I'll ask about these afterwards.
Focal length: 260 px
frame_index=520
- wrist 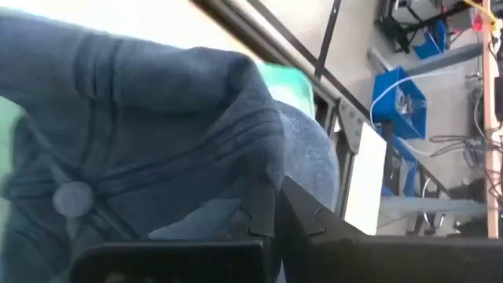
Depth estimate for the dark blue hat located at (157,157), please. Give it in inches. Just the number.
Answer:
5.3
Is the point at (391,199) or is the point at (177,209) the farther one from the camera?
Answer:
point at (391,199)
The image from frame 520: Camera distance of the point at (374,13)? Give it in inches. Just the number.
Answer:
92.4
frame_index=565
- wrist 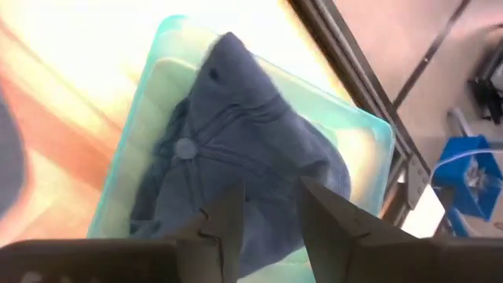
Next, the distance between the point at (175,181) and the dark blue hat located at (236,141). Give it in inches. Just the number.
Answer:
2.4
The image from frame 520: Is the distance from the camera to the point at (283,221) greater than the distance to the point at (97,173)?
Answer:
No
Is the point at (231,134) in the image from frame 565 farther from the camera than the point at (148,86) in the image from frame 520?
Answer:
Yes
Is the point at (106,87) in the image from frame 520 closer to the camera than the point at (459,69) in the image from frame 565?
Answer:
Yes
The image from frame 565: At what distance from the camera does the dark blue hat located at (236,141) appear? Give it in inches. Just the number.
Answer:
7.8
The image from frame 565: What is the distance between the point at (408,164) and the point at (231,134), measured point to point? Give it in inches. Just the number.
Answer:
11.9
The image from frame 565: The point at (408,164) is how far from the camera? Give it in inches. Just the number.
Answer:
14.5
